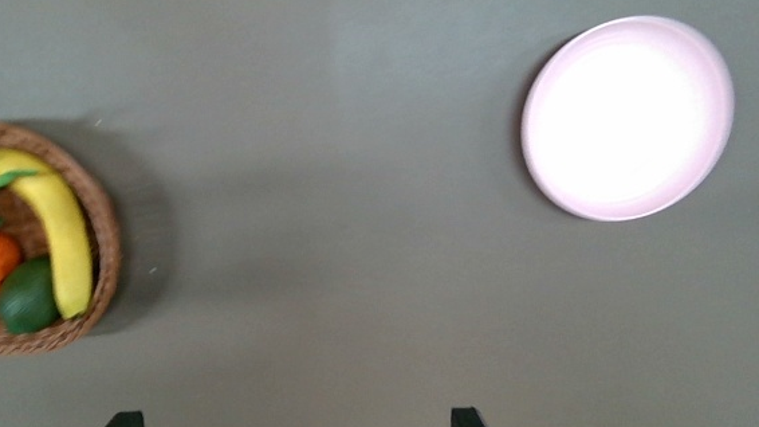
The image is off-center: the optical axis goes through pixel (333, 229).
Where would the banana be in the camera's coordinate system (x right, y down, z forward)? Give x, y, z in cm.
(-28.6, -3.9, 51.2)
